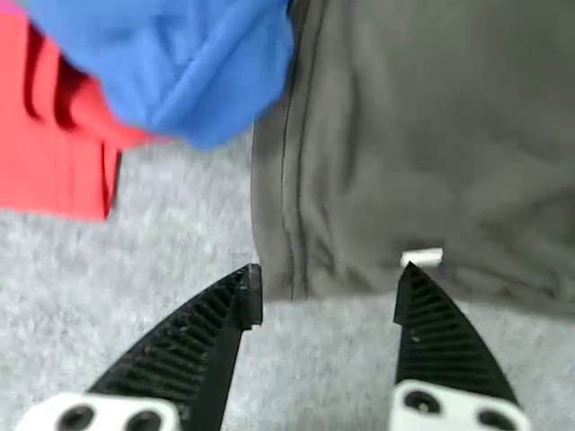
In this photo, does pixel column 493, row 329 lie less than 29 centimetres from the point the shot was taken from?
yes

Compute the depth of pixel column 349, row 112 in camera coordinates. Tell me briefly.
Around 16.2 centimetres.

Which of pixel column 143, row 366 and pixel column 294, row 25 is at the greater distance from the camera? Answer in a sentence.
Pixel column 294, row 25 is deeper.

Calculate the distance from pixel column 201, row 214 to pixel column 159, row 395. Tell me briefly.
10.6 centimetres or so.

From the camera, how far is pixel column 159, row 395? Tell me briefly.
Roughly 8.0 centimetres.

Say the depth of pixel column 201, row 214. Answer in a sentence.
That's 18.0 centimetres.

Need depth of pixel column 500, row 241 from the camera. Answer in a sentence.
It's 18.0 centimetres away.

